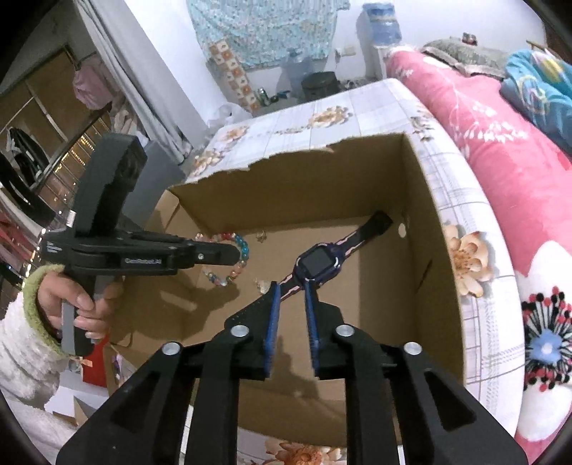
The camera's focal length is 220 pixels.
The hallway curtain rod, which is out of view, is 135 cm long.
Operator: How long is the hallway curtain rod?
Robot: 135 cm
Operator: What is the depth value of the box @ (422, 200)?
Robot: 138 mm.
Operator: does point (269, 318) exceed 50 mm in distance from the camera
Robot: Yes.
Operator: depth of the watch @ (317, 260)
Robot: 212 mm.
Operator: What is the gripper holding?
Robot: Nothing
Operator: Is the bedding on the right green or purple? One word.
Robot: Pink
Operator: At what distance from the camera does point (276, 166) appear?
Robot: 197 mm.
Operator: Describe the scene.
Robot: An open cardboard box sits on a table with a floral cloth, with a watch and a beaded bracelet inside it. A hand on the left holds a black handheld gripper reaching into the box, and another black gripper extends in from the bottom. Patterned bedding is on the right, and a water bottle and other household items are in the background.
